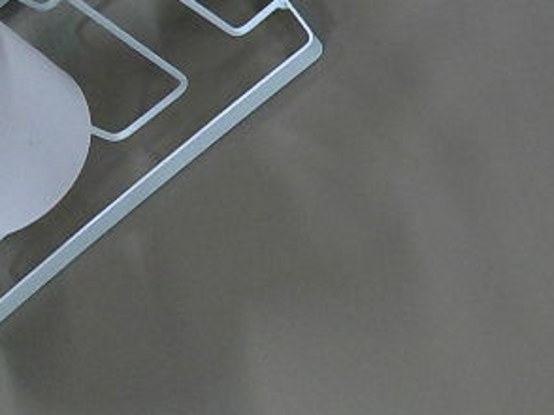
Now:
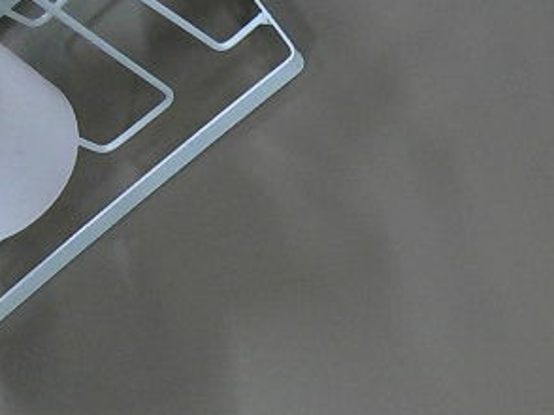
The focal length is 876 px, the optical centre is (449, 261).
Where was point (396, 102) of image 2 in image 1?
[417, 90]
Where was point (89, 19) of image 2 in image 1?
[100, 3]
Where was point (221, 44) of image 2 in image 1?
[236, 29]
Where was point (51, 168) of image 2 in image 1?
[63, 157]
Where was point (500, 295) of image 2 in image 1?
[525, 290]
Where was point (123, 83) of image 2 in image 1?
[135, 70]
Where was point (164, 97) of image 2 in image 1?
[178, 83]
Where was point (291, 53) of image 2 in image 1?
[309, 39]
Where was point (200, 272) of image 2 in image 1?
[215, 265]
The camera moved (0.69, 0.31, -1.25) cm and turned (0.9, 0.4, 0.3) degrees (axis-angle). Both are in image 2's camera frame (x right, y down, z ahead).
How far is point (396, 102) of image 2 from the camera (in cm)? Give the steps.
Same point in image 1: (417, 90)
Lens distortion: small
Without the rotation = (417, 90) rotated by (-0.9, -0.4, -0.3) degrees = (410, 104)
Disparity in x = 410 - 396 = 14 px
Pixels from centre = 410 - 449 = -39 px
Depth = (focal length * move right - pixels from centre * move ahead) / disparity = (876 * 0.69 - (-39) * (-1.25)) / 14 = (604.44 - 48.75) / 14 = 555.69 / 14 = 39.7 cm
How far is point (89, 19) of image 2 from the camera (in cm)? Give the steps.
Same point in image 1: (100, 3)
Lens distortion: small
Without the rotation = (100, 3) rotated by (-0.9, -0.4, -0.3) degrees = (93, 19)
Disparity in x = 93 - 89 = 4 px, too small to triangulate
Depth ~ 42.9 cm
